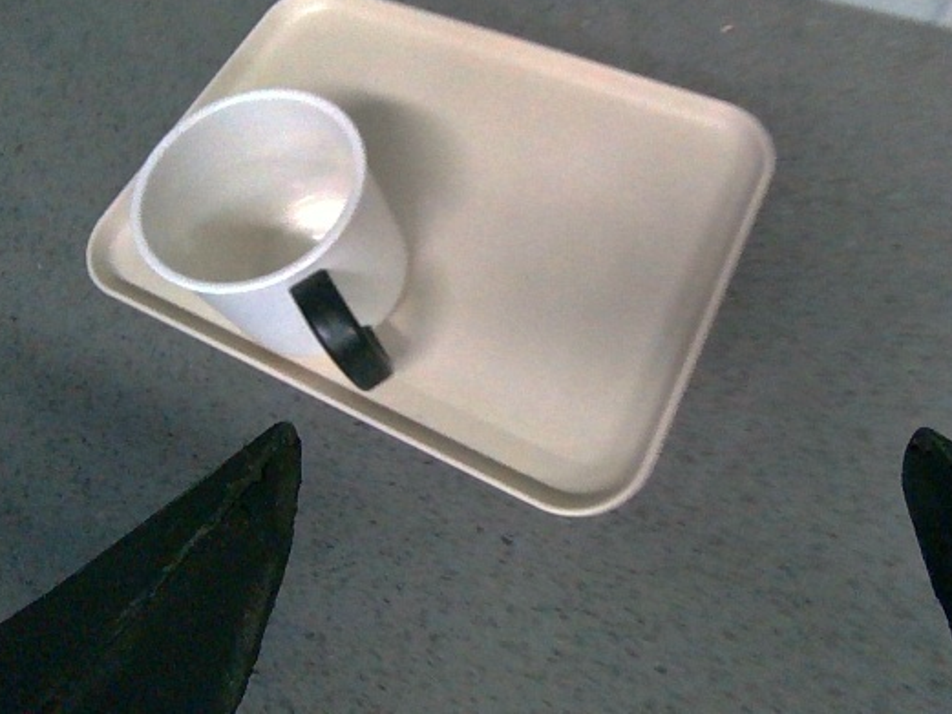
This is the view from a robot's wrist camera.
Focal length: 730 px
Q: What is the depth gap between the gripper fingertips and the mug at (260,212), along the approach direction only (cm)?
A: 25.1
Q: For alignment with the mug at (260,212), what lateral step should the arm take (cm)? Positive means right.
A: -14.8
